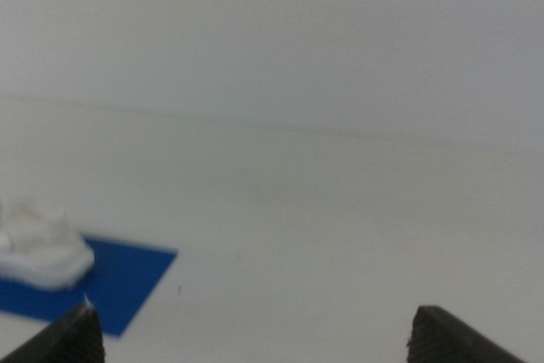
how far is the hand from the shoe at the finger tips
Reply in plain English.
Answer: About 29.9 centimeters.
